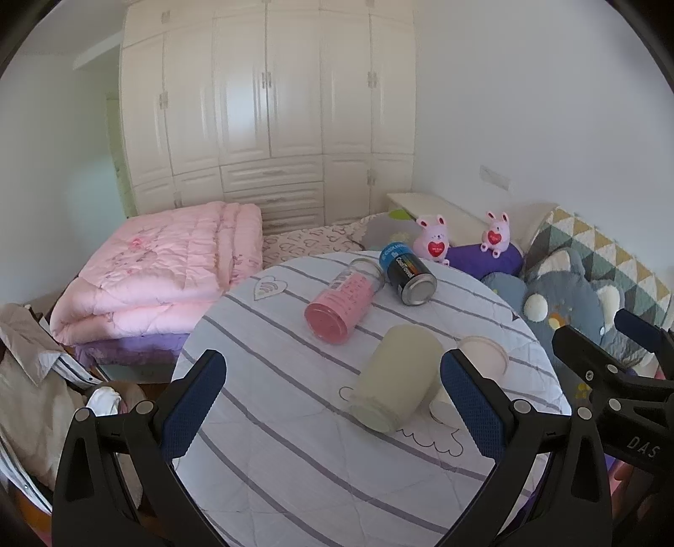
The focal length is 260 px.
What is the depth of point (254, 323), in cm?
38.7
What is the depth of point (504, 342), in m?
0.332
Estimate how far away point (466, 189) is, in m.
1.482
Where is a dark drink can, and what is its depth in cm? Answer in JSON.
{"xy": [410, 278], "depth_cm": 39.0}
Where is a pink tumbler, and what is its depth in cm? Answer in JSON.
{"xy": [333, 316], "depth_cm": 32.8}
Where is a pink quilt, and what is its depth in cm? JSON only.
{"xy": [160, 272], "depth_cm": 79.9}
